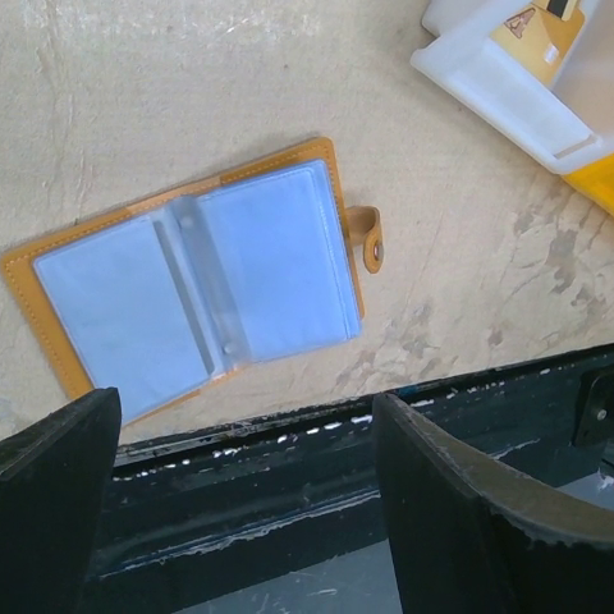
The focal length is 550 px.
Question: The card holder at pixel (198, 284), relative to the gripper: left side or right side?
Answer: Left.

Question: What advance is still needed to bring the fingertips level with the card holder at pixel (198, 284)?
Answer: 10.5 cm.

